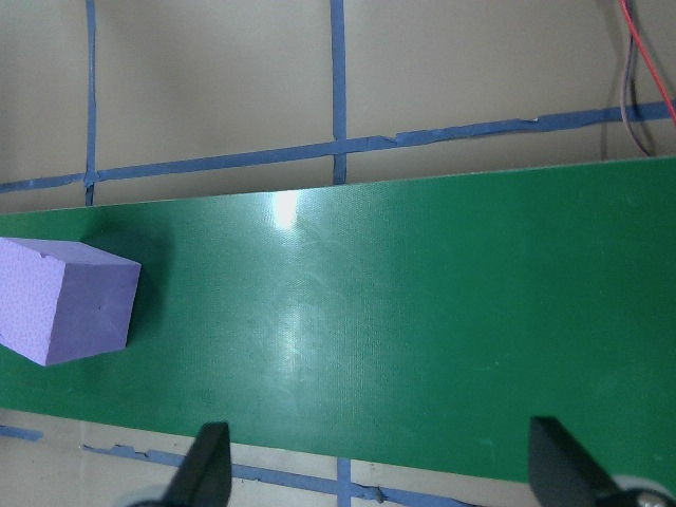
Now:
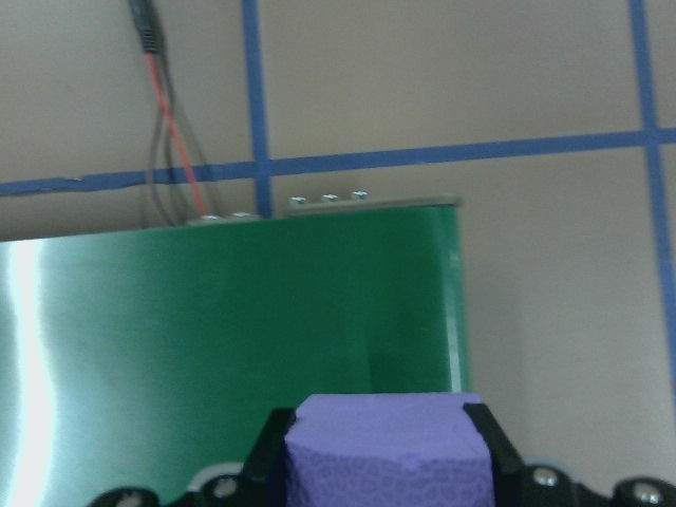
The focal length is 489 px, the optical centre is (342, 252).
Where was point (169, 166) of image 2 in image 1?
[634, 102]
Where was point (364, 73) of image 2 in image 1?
out of view
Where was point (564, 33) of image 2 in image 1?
out of view
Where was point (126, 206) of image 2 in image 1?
[583, 145]
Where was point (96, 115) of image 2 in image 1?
[554, 56]
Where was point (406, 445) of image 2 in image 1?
out of view
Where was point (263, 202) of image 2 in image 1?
out of view
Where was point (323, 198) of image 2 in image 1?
out of view
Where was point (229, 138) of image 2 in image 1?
out of view
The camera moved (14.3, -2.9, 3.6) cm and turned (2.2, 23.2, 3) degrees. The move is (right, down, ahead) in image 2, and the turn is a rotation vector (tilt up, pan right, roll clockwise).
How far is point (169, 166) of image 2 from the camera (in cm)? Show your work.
Match in image 1: (634, 102)
Lens distortion: small
With the camera's turn undone = (634, 102) rotated by (-2.2, -23.2, -3) degrees = (400, 132)
Disparity in x = 400 - 169 = 231 px
Pixels from centre = 400 - 342 = 58 px
Depth = (focal length · move right - pixels from centre · move ahead) / disparity = (489 · 14.3 - 58 · 3.6) / 231 = (6992.7 - 208.8) / 231 = 6783.9 / 231 = 29.4 cm
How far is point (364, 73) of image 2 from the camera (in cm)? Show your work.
Match in image 1: out of view, so can't triangulate
Estimated depth ≈ 29.7 cm
